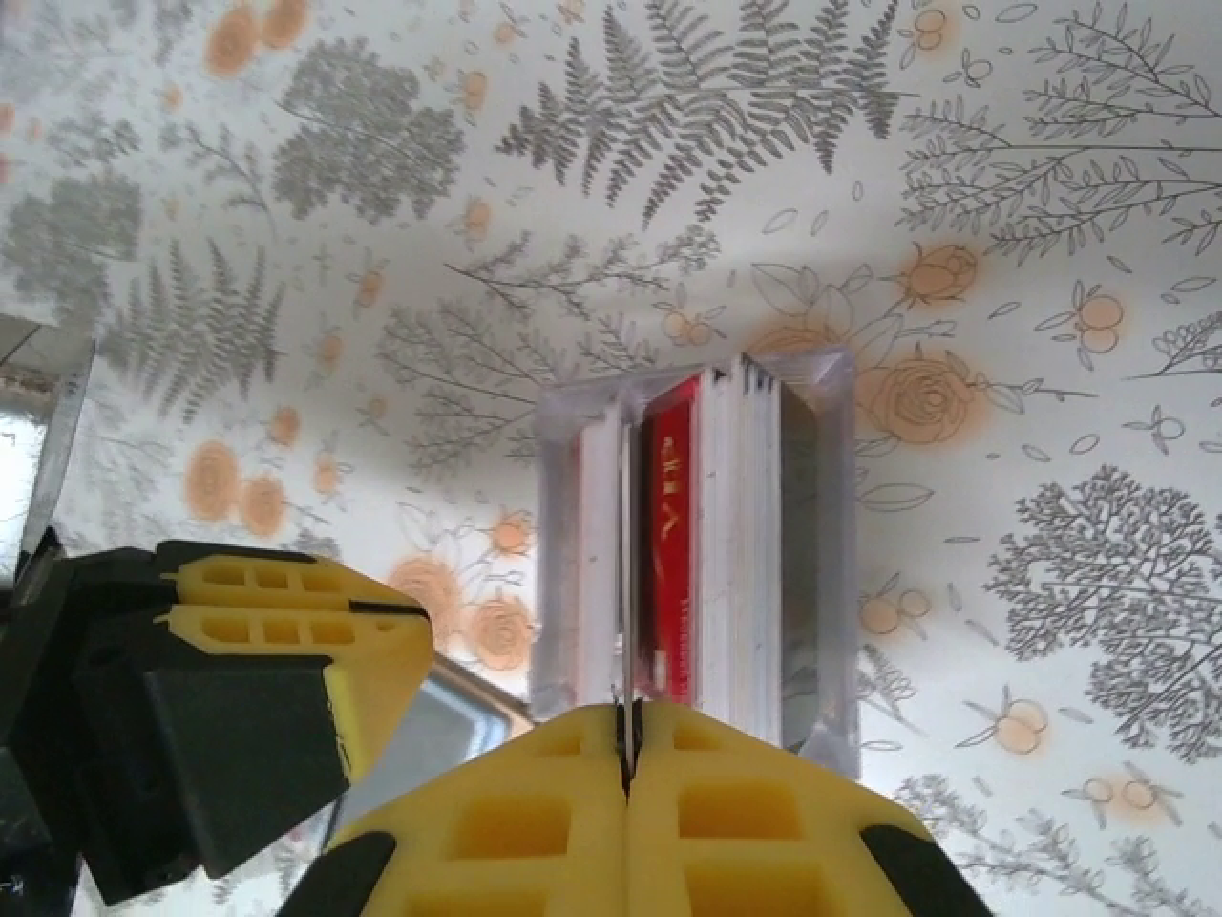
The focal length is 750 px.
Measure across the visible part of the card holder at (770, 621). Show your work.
Actual size ~ 11.4 cm
Opposite edges: (540, 567), (854, 562)
Apparent size = sqrt((854 - 540)**2 + (567 - 562)**2) = 314 px
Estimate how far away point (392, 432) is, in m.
0.321
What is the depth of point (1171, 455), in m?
0.199
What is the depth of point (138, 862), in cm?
16.6
